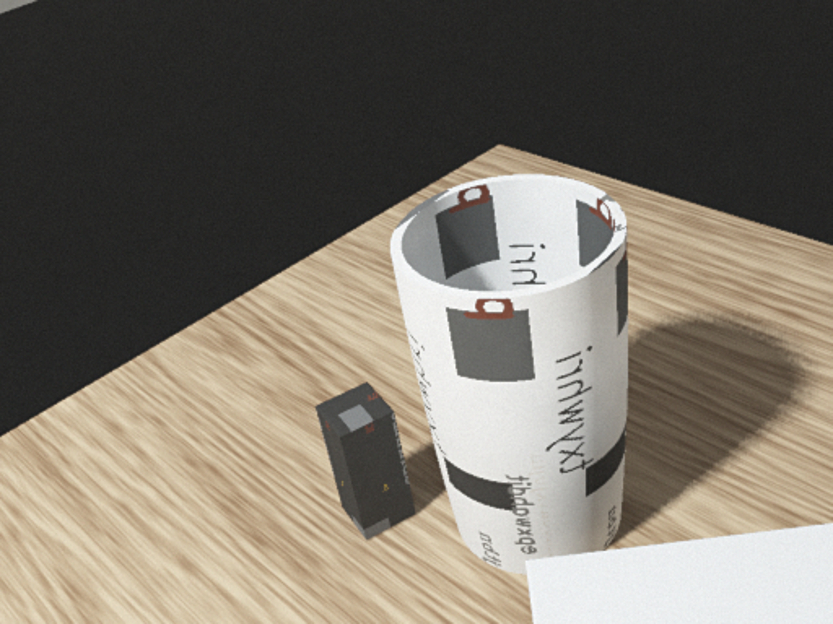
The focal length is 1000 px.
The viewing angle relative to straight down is 55°.
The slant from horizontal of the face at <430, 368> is 88°.
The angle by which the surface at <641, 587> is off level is 0°.
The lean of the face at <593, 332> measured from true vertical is 1°.
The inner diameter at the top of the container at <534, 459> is 6cm.
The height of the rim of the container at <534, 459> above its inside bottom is 11cm.
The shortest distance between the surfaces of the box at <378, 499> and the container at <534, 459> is 1cm.
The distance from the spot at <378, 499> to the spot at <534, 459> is 7cm.
